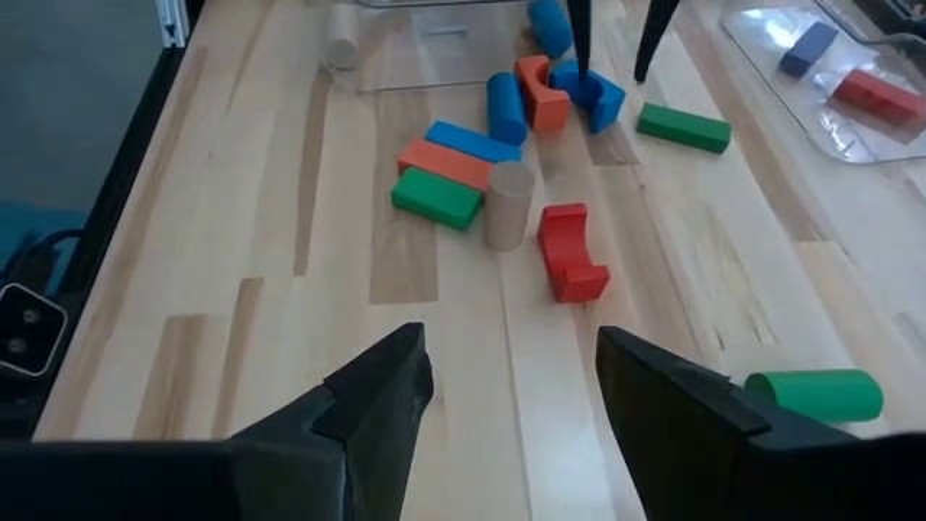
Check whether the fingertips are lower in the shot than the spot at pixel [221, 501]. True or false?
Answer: False
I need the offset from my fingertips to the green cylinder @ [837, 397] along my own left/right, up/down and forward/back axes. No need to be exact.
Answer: Right: 19 centimeters, then down: 10 centimeters, then forward: 12 centimeters
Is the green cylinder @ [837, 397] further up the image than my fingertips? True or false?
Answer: False
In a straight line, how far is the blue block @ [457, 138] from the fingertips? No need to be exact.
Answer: 29 centimeters
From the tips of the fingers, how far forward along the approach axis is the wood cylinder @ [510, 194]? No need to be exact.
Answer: 19 centimeters
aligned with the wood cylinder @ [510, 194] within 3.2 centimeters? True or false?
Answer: True
